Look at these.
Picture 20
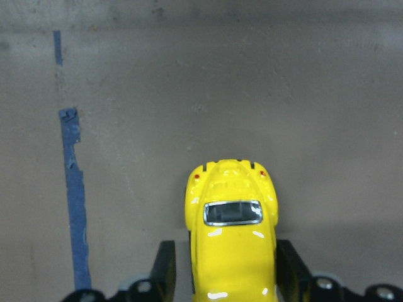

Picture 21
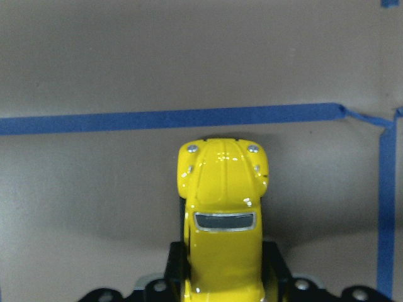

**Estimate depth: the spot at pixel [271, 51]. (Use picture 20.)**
6.0 in

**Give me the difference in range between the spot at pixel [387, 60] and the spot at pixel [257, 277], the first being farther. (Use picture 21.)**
0.9 in

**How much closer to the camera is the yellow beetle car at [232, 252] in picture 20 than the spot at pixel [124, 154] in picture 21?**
1.7 in

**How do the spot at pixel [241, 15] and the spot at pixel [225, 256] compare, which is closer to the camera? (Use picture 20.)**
The spot at pixel [225, 256]

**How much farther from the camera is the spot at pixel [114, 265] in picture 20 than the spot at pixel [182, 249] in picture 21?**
0.9 in

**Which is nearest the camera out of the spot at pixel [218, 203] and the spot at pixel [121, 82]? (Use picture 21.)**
The spot at pixel [218, 203]

